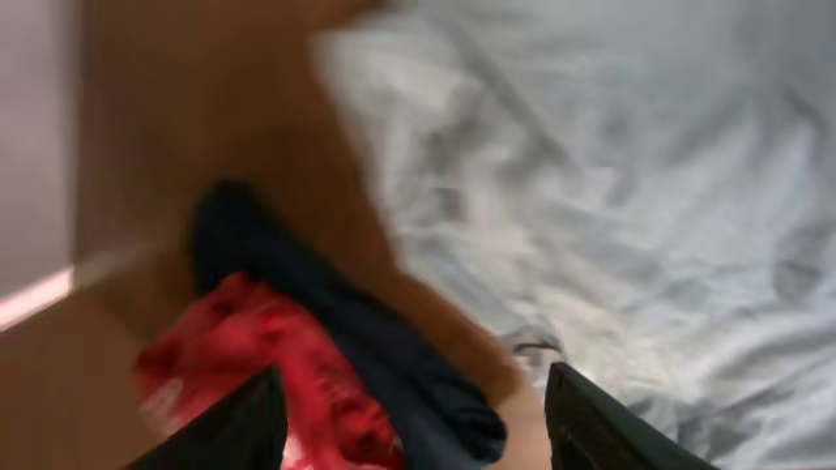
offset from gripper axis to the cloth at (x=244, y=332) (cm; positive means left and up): (10.9, -9.9)
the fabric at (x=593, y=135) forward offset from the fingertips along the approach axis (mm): 97
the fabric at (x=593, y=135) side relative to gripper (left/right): right
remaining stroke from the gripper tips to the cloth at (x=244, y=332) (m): 0.140
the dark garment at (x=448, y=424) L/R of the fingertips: right
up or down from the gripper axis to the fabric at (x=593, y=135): up
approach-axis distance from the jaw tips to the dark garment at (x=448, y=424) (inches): 4.8
